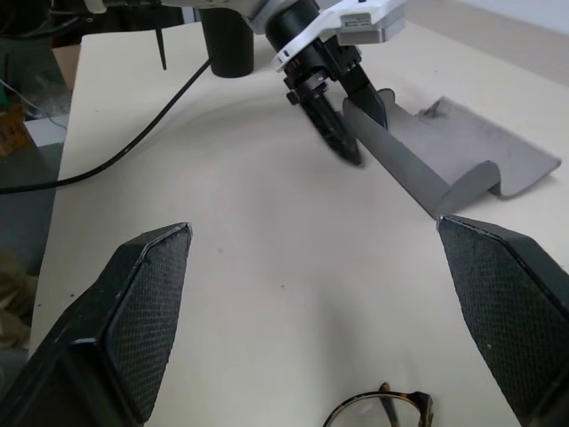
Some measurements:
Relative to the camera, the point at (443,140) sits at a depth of 337mm.
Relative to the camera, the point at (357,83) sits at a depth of 313mm.
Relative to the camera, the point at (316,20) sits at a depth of 265mm.
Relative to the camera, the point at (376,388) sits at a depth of 176mm.
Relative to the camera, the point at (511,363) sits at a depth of 69mm.
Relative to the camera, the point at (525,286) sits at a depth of 65mm.
